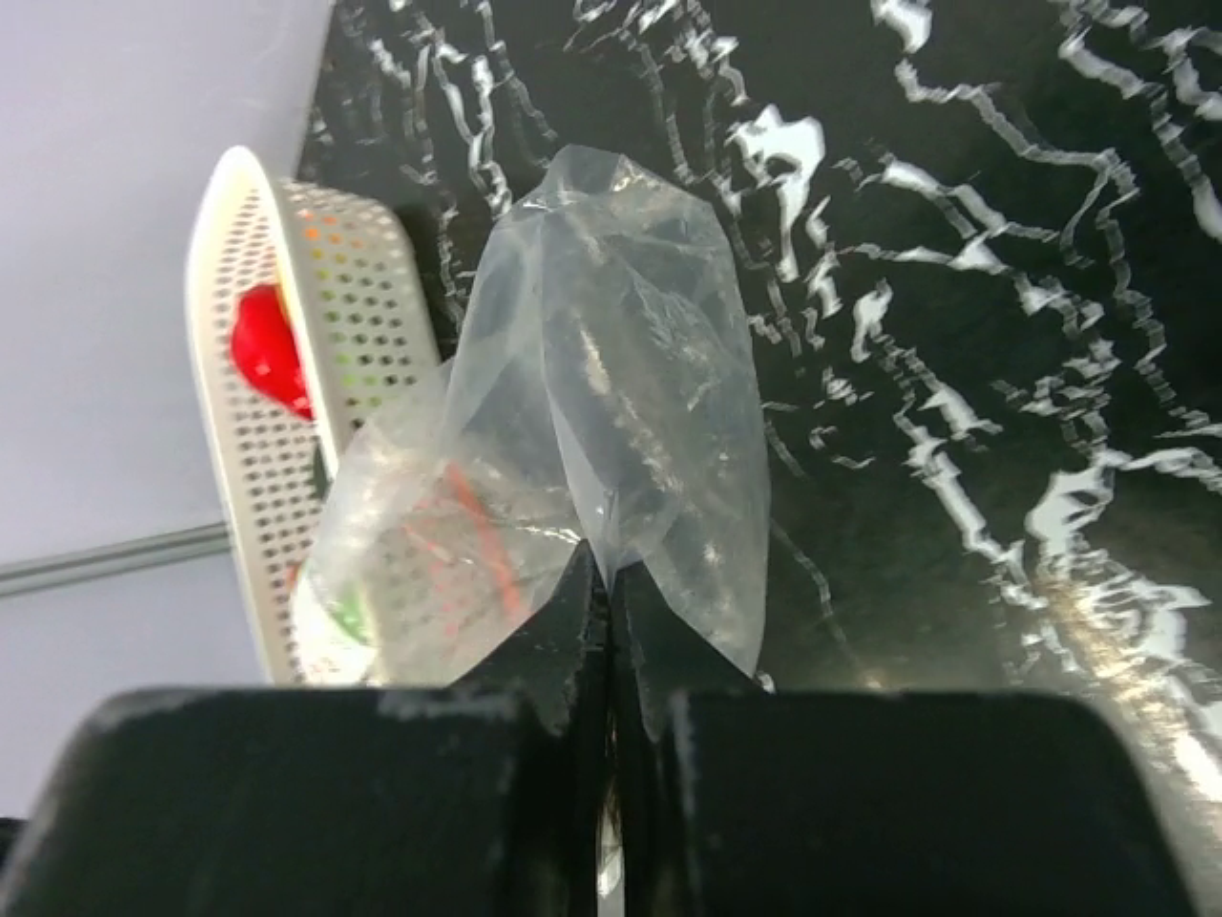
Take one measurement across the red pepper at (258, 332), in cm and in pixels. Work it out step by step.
Actual span ≈ 7.2 cm
Edge pixels: (247, 290), (276, 400)
Span in the image = √((276 - 247)² + (400 - 290)²) = 114 px
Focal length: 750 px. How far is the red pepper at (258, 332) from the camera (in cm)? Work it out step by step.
Distance = focal length · actual span / span in the image = 750 · 7.2 / 114 = 47.4 cm
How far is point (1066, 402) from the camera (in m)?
0.190
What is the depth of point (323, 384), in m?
0.358
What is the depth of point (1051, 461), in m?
0.195
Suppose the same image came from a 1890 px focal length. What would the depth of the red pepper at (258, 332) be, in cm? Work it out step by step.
Distance = focal length · actual span / span in the image = 1890 · 7.2 / 114 = 119.4 cm
